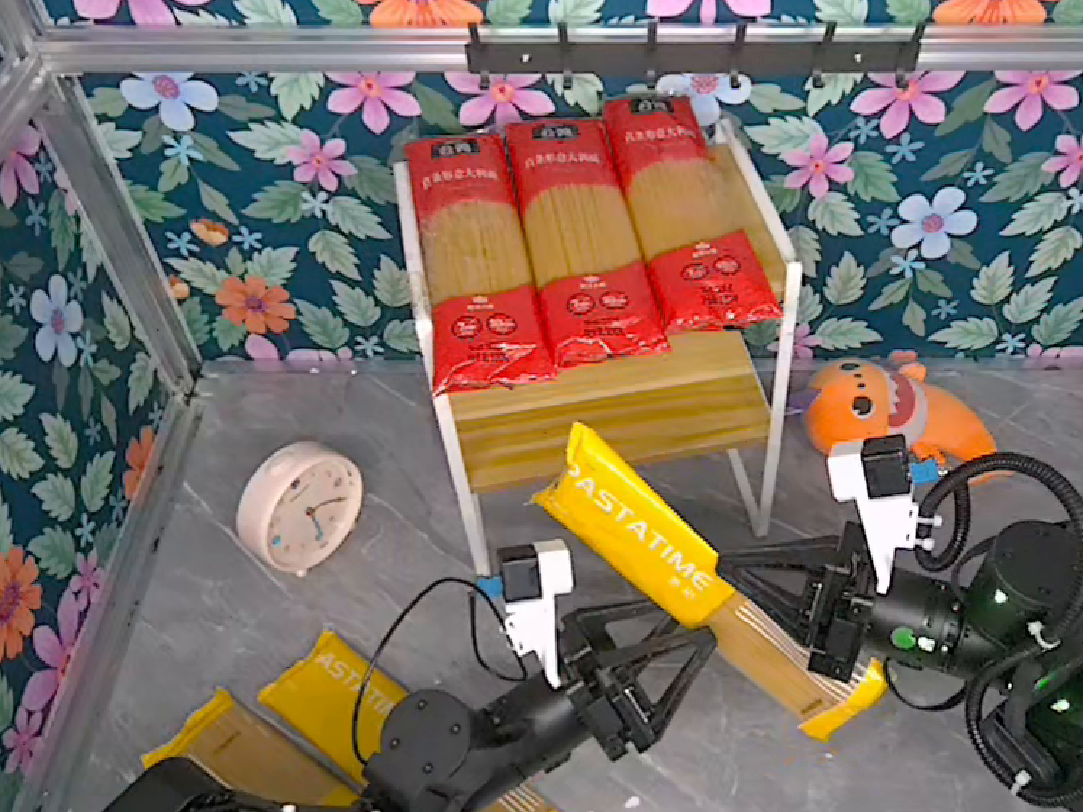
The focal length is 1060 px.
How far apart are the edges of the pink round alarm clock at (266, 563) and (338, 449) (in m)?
0.13
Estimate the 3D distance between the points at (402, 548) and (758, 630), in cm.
48.5
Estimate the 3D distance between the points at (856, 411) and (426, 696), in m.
0.58
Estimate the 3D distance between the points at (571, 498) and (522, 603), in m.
0.09
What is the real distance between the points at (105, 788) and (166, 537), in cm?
27.6
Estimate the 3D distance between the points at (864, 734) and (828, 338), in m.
0.49
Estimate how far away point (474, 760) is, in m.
0.63
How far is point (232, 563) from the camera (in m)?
1.07
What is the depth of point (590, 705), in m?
0.68
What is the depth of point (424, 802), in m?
0.64
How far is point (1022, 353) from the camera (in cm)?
125.8
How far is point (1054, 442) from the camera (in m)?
1.16
